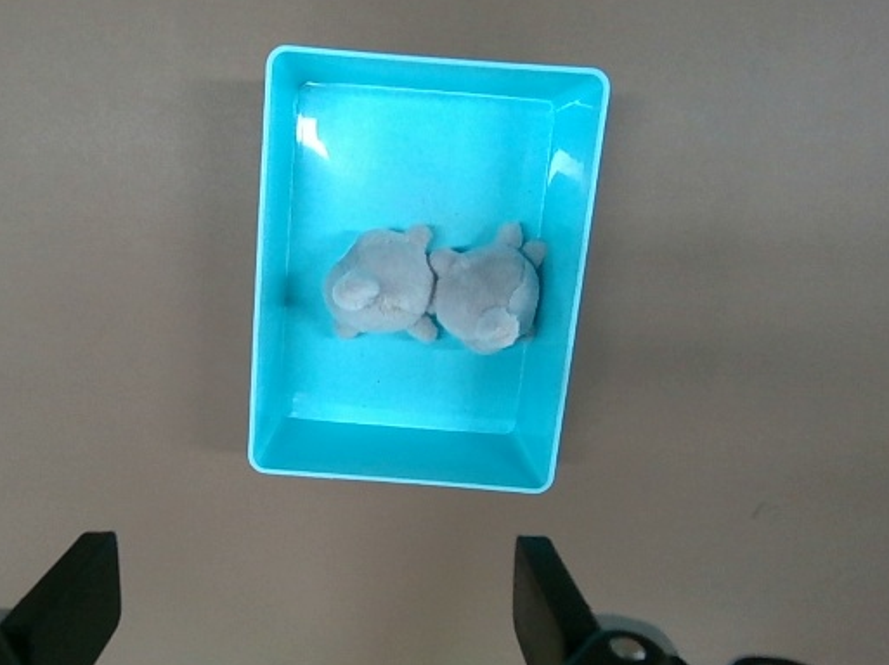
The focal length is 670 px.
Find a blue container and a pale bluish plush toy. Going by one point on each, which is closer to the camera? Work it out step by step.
Blue container: pixel (463, 148), depth ≈ 57.8 cm
Pale bluish plush toy: pixel (378, 288), depth ≈ 52.2 cm
Depths: 52.2 < 57.8
Closer: pale bluish plush toy
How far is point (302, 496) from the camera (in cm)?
64.6
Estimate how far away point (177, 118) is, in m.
0.575
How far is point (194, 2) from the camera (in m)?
0.556
